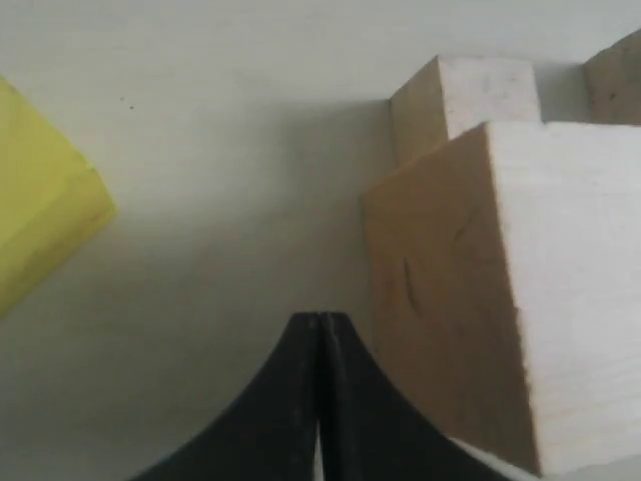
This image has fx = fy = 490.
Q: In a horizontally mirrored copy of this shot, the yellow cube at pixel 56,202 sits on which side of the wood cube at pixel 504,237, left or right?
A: Right.
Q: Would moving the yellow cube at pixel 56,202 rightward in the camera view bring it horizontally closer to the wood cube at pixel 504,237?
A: Yes.
